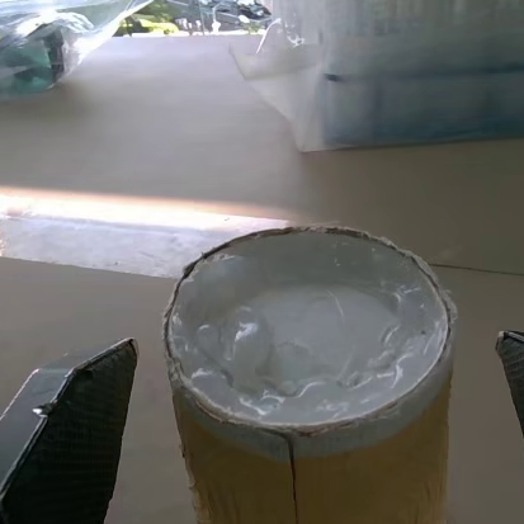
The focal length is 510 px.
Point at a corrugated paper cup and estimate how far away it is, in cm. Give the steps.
Location: (307, 338)
Edges: (176, 414), (447, 414)
Apparent size = 447 - 176 = 271 px
Physical size ~ 4.8 cm
Depth = focal length * physical size / apparent size = 510 * 4.8 / 271 = 9.0 cm
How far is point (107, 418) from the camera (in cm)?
8.1
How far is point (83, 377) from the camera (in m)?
0.08
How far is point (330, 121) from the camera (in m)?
0.32
